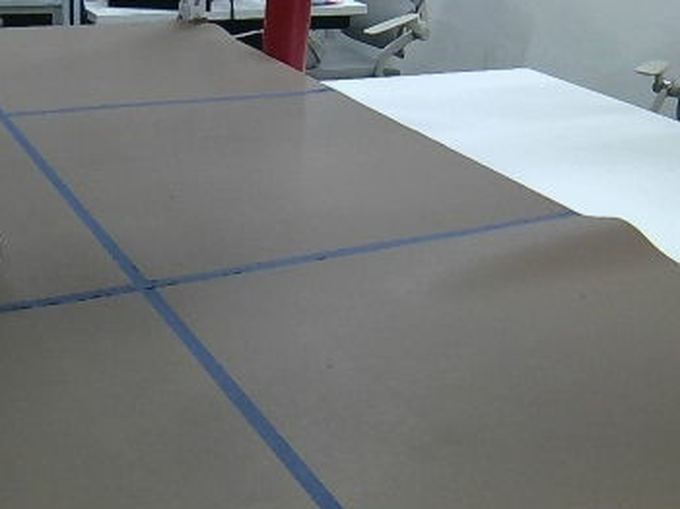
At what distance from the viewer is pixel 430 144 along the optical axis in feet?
3.114

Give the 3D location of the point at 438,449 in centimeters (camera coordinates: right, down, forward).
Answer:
(5.1, 10.2, 46.9)

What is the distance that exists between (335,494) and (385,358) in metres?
0.135

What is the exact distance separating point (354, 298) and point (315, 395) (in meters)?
0.127

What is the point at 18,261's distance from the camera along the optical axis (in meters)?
0.608

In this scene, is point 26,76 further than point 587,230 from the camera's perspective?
Yes

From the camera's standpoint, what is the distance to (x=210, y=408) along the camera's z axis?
477mm

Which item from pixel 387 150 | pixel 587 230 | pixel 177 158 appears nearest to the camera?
pixel 587 230

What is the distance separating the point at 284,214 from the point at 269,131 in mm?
224

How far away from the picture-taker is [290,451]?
45.2cm

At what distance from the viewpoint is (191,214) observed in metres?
0.715

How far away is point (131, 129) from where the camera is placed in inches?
35.41

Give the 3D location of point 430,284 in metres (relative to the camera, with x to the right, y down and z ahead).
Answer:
(0.063, 0.022, 0.647)

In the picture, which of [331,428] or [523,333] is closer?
[331,428]

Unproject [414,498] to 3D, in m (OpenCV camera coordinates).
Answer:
(0.036, 0.117, 0.430)

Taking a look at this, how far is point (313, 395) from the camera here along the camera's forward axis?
50.0 centimetres

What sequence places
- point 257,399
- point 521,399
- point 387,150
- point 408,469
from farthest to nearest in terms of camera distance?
point 387,150 > point 521,399 > point 257,399 > point 408,469

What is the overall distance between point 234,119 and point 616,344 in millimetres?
507

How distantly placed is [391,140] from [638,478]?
1.763 feet

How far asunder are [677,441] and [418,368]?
0.145 meters

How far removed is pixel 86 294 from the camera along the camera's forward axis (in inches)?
22.80

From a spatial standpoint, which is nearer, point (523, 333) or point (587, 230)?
point (523, 333)

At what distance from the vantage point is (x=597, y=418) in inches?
20.24
